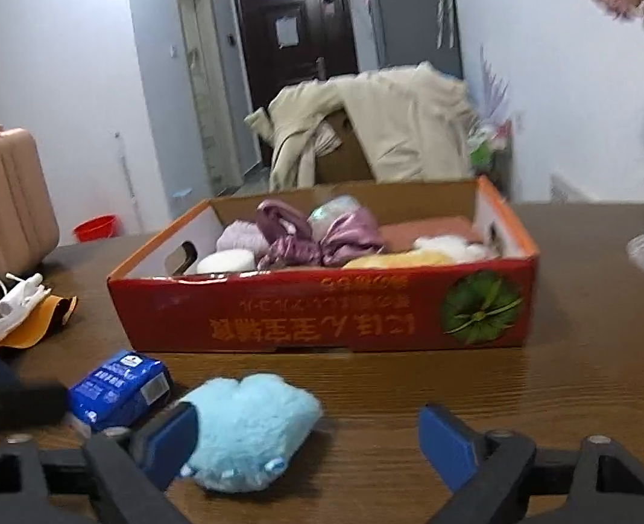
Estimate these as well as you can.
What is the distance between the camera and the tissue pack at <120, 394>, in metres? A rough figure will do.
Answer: 0.27 m.
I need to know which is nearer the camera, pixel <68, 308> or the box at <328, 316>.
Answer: The box at <328, 316>, I think.
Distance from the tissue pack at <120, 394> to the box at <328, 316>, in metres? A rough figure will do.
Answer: Around 0.15 m, point to point.
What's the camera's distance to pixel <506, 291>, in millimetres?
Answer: 285 mm from the camera.
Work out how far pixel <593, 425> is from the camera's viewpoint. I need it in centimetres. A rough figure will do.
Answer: Its depth is about 22 cm.
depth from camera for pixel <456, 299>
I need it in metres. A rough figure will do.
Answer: It's about 0.29 m away.
